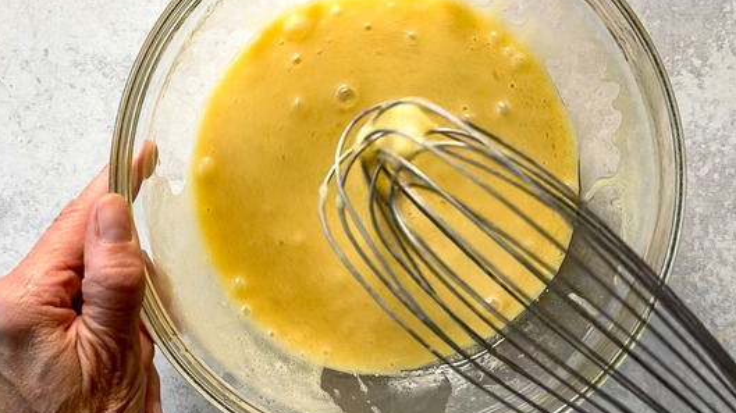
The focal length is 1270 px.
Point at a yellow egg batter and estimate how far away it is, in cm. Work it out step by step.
Location: (305, 131)
Opposite edges: (235, 303), (461, 6)
Span in the image = √((461 - 235)² + (303 - 6)²) = 373 px
True span ≈ 14.9 cm
Depth = focal length × true span / span in the image = 1270 × 14.9 / 373 = 50.7 cm
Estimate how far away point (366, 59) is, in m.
0.504
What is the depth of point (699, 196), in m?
0.541
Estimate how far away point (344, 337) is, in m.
0.516
